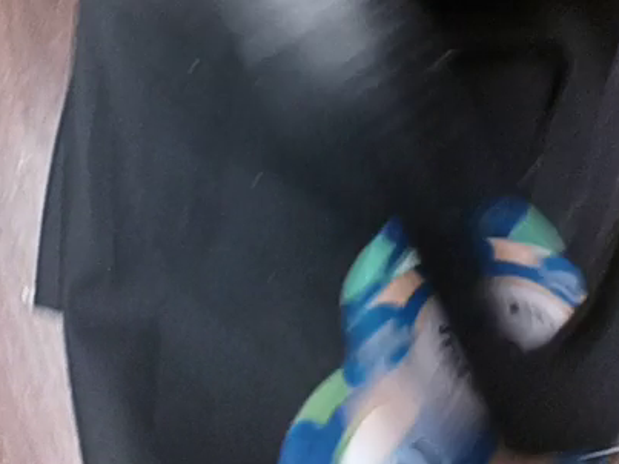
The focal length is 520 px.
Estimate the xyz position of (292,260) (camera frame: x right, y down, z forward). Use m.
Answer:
(-0.004, 0.006, 0.119)

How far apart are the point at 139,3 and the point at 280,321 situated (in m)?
0.094

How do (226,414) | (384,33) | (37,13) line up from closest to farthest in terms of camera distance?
(384,33), (226,414), (37,13)

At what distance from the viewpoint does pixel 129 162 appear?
12.1 cm

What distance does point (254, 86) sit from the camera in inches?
4.98

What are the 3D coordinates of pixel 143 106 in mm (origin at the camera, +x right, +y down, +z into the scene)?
(-42, -31, 124)

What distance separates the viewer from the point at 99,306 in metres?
0.115

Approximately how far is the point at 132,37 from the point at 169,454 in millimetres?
104

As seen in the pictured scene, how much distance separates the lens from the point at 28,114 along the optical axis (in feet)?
0.419

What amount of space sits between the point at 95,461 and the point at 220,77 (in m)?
0.097

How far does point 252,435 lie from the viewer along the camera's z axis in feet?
0.363

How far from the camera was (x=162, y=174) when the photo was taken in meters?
0.121

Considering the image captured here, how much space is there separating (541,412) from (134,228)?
0.097 metres

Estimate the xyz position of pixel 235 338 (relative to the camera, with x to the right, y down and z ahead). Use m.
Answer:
(-0.017, 0.024, 0.115)

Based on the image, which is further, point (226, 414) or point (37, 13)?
point (37, 13)

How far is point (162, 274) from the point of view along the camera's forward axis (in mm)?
117

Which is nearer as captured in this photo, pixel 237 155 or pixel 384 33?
pixel 384 33

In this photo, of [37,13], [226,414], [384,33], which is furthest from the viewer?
[37,13]

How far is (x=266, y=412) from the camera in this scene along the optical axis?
4.42 inches

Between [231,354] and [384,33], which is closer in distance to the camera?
[384,33]

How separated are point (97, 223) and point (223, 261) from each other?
32 millimetres

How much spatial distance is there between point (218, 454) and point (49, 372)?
0.046 metres

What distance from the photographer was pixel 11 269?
11.9 centimetres
